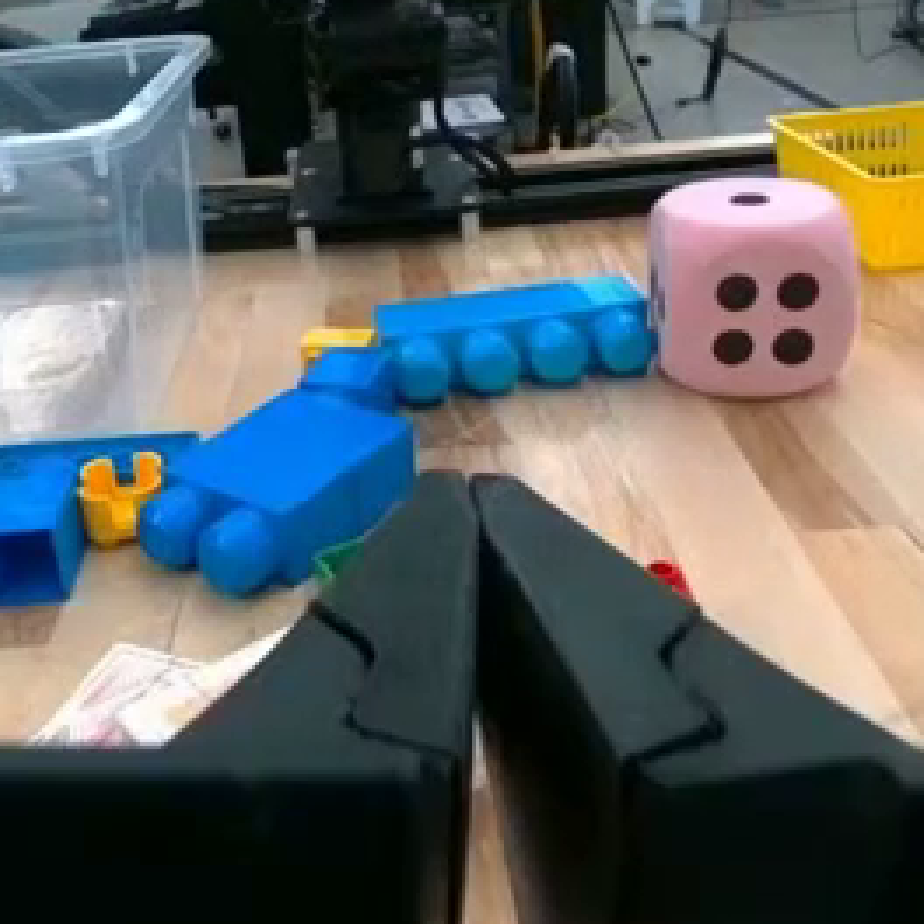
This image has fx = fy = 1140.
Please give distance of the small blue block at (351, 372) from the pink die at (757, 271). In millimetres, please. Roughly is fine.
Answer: 177 millimetres.
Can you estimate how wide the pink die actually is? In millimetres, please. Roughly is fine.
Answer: 85 millimetres.
